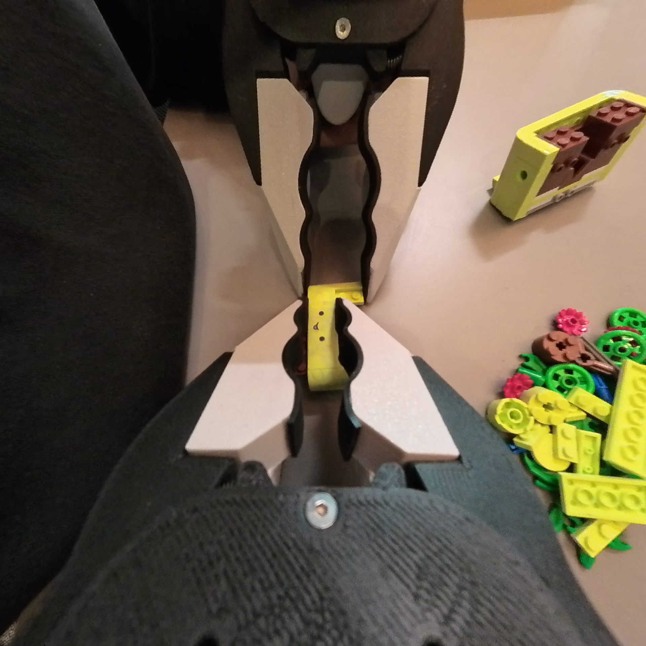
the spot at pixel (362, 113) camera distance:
0.120 meters
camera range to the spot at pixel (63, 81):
0.119 meters
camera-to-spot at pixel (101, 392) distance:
0.119 meters
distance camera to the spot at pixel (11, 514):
0.092 meters
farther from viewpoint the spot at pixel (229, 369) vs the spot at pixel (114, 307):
The spot at pixel (114, 307)
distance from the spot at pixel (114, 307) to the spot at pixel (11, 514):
0.083 meters
